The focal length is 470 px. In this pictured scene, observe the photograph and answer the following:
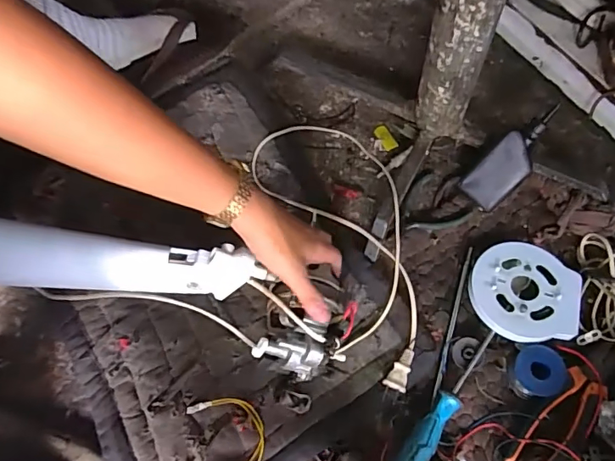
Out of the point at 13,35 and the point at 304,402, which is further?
the point at 304,402

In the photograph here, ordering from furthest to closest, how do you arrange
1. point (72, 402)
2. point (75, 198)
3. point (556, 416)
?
point (75, 198) > point (72, 402) > point (556, 416)

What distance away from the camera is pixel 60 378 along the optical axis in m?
0.547

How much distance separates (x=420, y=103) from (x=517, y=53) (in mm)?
249

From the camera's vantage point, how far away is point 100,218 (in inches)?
23.81

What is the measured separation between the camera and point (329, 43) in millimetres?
717

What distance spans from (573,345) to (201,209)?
1.373 feet

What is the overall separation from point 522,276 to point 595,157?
0.221 metres

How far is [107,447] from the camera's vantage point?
0.485 m

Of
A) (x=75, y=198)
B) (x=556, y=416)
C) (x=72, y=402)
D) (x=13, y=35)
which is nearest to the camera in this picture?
(x=13, y=35)

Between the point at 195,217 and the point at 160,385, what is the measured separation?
20.0 centimetres

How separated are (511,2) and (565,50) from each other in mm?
104

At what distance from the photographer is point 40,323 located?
1.896 ft

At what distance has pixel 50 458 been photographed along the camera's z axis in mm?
492

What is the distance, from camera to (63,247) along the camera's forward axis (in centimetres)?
48.1

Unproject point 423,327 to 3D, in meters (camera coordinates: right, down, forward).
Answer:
(0.132, 0.110, 0.516)

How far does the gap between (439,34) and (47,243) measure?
1.379ft

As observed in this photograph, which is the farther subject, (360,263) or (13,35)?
(360,263)

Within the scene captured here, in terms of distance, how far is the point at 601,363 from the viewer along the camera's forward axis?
473mm

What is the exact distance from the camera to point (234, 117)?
65.8 cm

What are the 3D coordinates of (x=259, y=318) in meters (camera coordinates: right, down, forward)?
(-0.053, 0.100, 0.538)

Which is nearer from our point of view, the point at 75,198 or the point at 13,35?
the point at 13,35

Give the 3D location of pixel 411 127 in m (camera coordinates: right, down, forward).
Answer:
(0.135, -0.131, 0.607)
